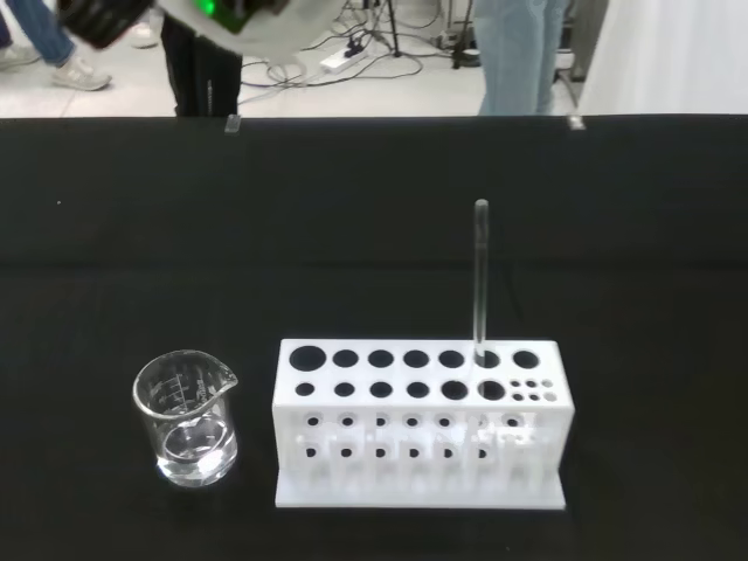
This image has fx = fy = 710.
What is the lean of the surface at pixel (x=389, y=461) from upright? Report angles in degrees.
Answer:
approximately 2 degrees
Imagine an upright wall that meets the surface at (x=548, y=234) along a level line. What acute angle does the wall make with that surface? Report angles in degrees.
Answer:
approximately 90 degrees
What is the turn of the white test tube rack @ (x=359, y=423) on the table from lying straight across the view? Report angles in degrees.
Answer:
approximately 0 degrees
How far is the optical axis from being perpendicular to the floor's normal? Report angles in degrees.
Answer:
approximately 41 degrees
